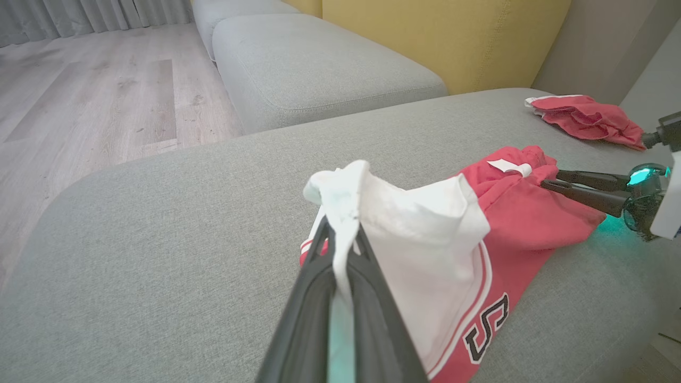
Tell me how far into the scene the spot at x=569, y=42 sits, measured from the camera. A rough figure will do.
Its depth is about 73 cm.
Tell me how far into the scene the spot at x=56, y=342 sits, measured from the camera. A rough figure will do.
Its depth is about 20 cm.
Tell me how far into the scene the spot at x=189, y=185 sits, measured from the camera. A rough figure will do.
Its depth is about 33 cm.
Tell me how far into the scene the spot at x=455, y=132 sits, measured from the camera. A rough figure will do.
Its depth is about 43 cm.
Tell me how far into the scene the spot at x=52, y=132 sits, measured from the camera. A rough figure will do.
Its depth is about 110 cm.
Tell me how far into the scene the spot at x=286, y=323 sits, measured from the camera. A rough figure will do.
Its depth is about 6 cm.
